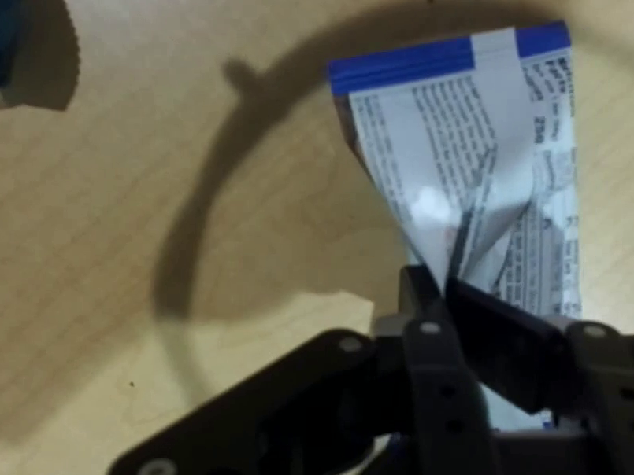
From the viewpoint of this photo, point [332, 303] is 18.4 centimetres away.
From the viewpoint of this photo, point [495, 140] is 15.6 centimetres away.
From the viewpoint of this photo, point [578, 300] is 17.6 centimetres away.
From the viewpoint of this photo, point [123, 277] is 18.2 centimetres away.
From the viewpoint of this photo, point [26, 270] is 18.2 centimetres away.
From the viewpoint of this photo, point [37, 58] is 17.3 centimetres away.
